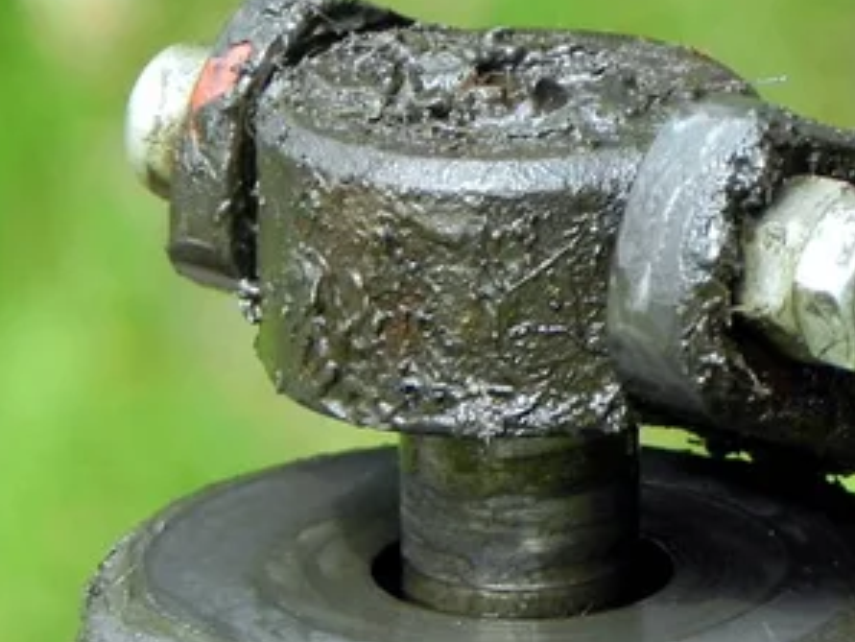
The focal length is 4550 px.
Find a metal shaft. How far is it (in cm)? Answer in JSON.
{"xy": [519, 525], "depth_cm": 33.4}
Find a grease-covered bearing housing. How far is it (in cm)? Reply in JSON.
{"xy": [453, 223], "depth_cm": 31.4}
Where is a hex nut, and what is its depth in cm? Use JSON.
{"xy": [847, 277], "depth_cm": 30.4}
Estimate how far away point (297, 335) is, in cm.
32.4
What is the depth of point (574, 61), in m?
0.331
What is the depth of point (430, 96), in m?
0.325
